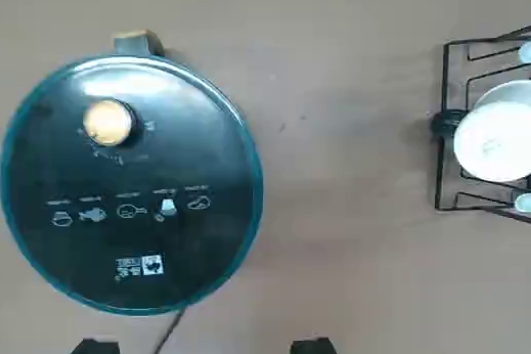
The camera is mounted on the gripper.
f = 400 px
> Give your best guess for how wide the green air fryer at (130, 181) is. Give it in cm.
~20.9cm
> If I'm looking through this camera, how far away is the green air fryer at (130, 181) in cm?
~30.7cm
